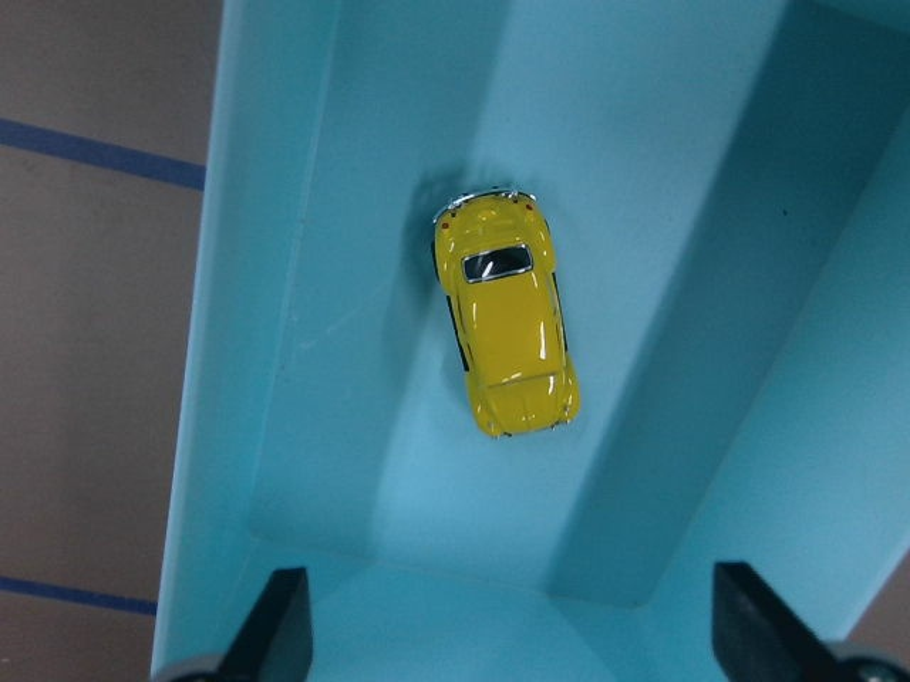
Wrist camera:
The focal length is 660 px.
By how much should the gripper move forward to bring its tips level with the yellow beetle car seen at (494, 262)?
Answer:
9.4 centimetres
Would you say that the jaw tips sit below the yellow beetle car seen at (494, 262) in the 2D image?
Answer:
yes
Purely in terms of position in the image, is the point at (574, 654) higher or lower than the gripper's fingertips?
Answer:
lower
